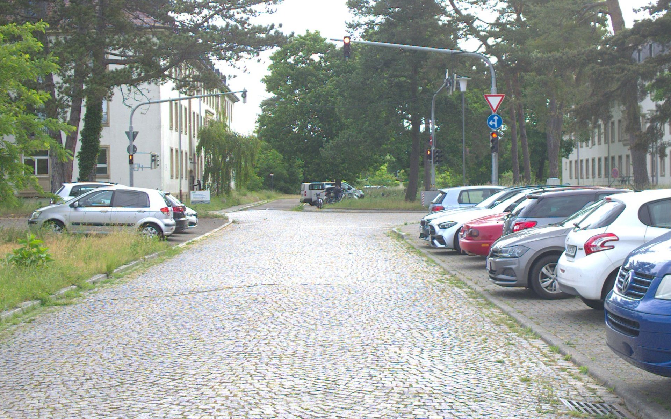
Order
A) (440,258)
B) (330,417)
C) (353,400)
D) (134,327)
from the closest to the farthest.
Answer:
(330,417), (353,400), (134,327), (440,258)

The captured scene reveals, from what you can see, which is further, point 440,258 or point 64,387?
point 440,258

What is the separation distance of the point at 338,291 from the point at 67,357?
22.1ft

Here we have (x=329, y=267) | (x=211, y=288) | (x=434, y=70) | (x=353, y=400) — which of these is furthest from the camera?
(x=434, y=70)

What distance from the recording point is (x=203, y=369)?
9.85 meters

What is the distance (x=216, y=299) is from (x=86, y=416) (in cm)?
774

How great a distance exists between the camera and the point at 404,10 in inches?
2952

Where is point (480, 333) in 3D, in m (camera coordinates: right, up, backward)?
(1.55, -1.35, -12.68)

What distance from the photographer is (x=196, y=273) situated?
20693 millimetres

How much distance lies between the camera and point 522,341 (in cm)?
1230

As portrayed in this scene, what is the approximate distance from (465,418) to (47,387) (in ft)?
10.8

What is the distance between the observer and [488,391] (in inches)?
357

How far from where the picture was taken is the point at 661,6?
3388 centimetres

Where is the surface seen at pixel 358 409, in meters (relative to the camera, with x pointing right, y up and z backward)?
(0.17, -1.42, -8.37)

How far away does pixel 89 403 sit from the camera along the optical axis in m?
8.47

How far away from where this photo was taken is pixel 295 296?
1611 cm

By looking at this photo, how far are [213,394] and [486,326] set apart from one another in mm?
5416

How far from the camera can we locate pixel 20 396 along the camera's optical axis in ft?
29.5

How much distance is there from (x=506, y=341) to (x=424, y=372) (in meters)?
2.47

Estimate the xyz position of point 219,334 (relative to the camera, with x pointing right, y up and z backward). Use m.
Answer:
(-1.16, -1.31, -12.23)

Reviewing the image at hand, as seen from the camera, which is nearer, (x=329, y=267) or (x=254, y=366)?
(x=254, y=366)

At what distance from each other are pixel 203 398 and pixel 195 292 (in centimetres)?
868
